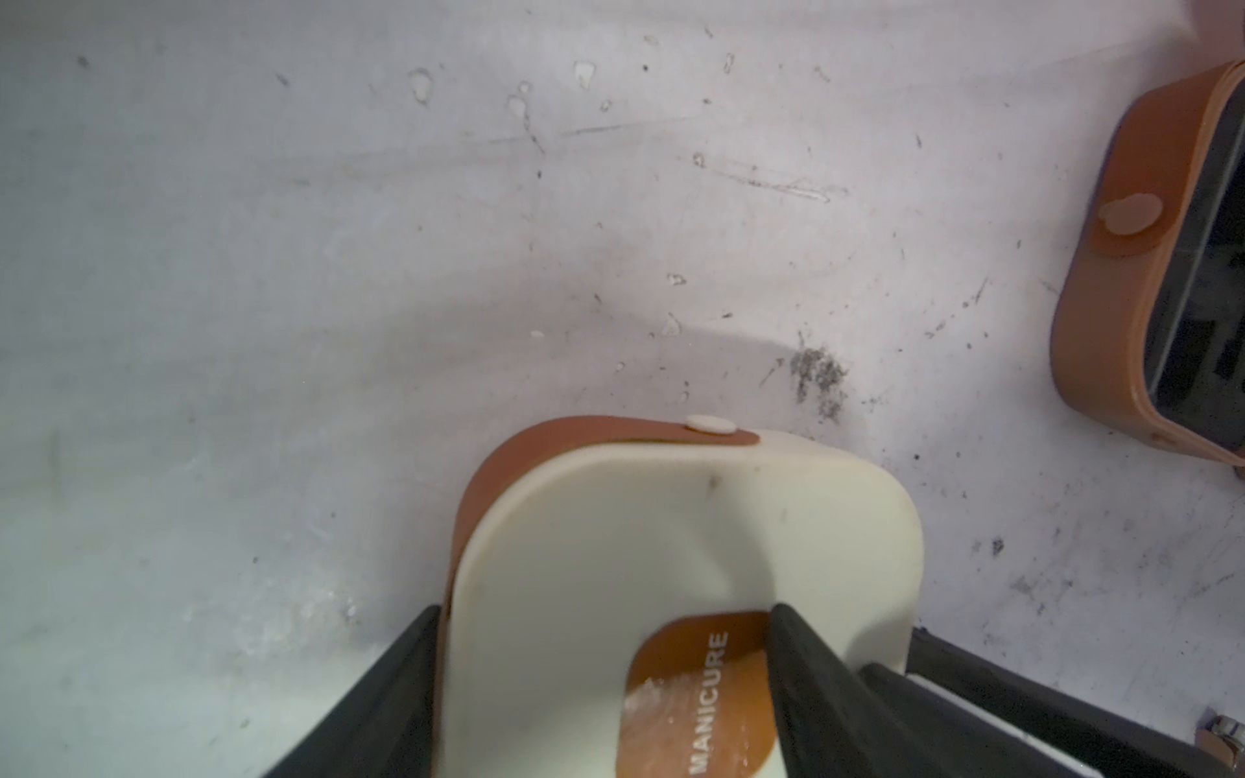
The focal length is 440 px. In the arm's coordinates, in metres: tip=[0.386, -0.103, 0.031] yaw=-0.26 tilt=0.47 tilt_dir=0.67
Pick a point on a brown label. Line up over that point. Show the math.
Brown label: pixel (701, 701)
Where the gripper would land: (614, 631)
Error right in the image ≈ 0.017 m
Error up in the image ≈ -0.012 m
Image right, in the arm's axes = (cos(yaw), sin(yaw)) = (cos(-0.26), sin(-0.26)) = (0.966, -0.257)
Image up, in the arm's axes = (-sin(yaw), cos(yaw)) = (0.257, 0.966)
Move = error right · image right + error up · image up = 0.017 · (0.966, -0.257) + (-0.012) · (0.257, 0.966) = (0.013, -0.016) m
New position = tip + move = (0.386, -0.103) + (0.013, -0.016) = (0.399, -0.119) m
Distance to move = √(0.013² + (-0.016)²) = 0.021 m
Lined up to begin with (within 0.02 m)? 0.021 ≥ 0.02, so no
